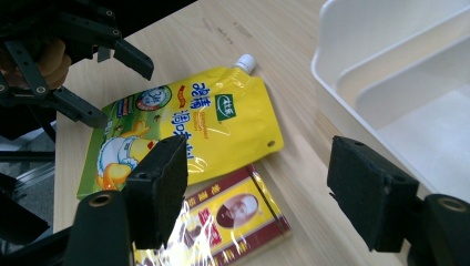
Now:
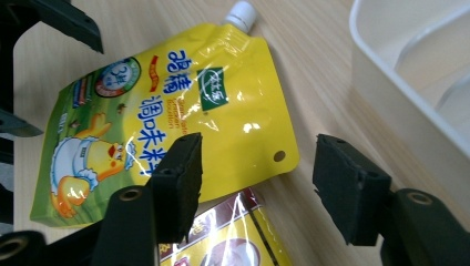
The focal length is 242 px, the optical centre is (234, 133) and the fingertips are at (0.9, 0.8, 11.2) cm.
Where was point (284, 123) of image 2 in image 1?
[274, 127]
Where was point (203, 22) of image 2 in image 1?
[217, 66]
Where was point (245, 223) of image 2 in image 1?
[248, 183]
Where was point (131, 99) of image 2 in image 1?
[165, 112]
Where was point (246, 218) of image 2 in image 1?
[249, 181]
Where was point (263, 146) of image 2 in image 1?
[260, 140]
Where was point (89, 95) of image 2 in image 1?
[131, 109]
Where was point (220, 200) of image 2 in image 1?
[231, 172]
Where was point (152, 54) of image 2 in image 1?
[180, 84]
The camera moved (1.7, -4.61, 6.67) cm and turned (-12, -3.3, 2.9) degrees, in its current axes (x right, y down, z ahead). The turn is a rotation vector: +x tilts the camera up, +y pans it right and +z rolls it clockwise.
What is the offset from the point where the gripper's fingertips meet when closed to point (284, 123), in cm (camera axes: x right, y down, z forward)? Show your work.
Same point in image 1: (274, 127)
Lens distortion: small
Corrected for the turn = (274, 127) rotated by (12, 3.3, -2.9) degrees = (288, 72)
Shift in y = 72 - 123 = -51 px
Pixels from centre = 72 - 133 = -61 px
Depth = (focal length * move down - pixels from centre * move ahead) / shift = (242 * (-4.61) - (-61) * 6.67) / (-51) = (-1115.62 - (-406.87)) / (-51) = -708.75 / (-51) = 13.9 cm
Right of the camera = (x - centre x) * depth / focal length = (284 - 234) * 13.9 / 242 = 2.9 cm
Down from the camera = (y - centre y) * depth / focal length = (123 - 133) * 13.9 / 242 = -0.6 cm
From the fingertips = (right, down, depth) - fingertips = (2.9, -0.6, 13.9) - (0.9, 0.8, 11.2) = (2.0, -1.4, 2.7) cm
Between the fingers? no
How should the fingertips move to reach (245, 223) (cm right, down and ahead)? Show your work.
Same point in image 1: (248, 183)
Lens distortion: small
Corrected for the turn = (248, 183) rotated by (12, 3.3, -2.9) degrees = (263, 131)
Shift in y = 131 - 223 = -92 px
Pixels from centre = 131 - 133 = -2 px
Depth = (focal length * move down - pixels from centre * move ahead) / shift = (242 * (-4.61) - (-2) * 6.67) / (-92) = (-1115.62 - (-13.34)) / (-92) = -1102.28 / (-92) = 12.0 cm
Right of the camera = (x - centre x) * depth / focal length = (245 - 234) * 12.0 / 242 = 0.5 cm
Down from the camera = (y - centre y) * depth / focal length = (223 - 133) * 12.0 / 242 = 4.5 cm
From the fingertips = (right, down, depth) - fingertips = (0.5, 4.5, 12.0) - (0.9, 0.8, 11.2) = (-0.4, 3.7, 0.8) cm
Between the fingers? no
